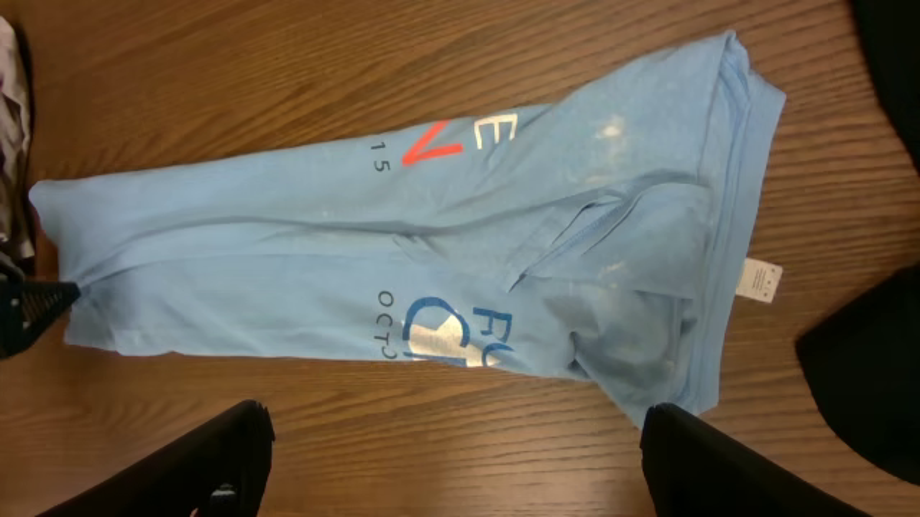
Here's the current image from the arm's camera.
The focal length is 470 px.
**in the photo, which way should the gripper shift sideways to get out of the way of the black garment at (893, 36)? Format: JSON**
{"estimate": "left"}

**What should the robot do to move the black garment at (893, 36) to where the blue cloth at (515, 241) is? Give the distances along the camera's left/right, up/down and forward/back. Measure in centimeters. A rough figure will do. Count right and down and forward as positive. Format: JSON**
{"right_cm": -22, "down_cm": 12, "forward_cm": 9}

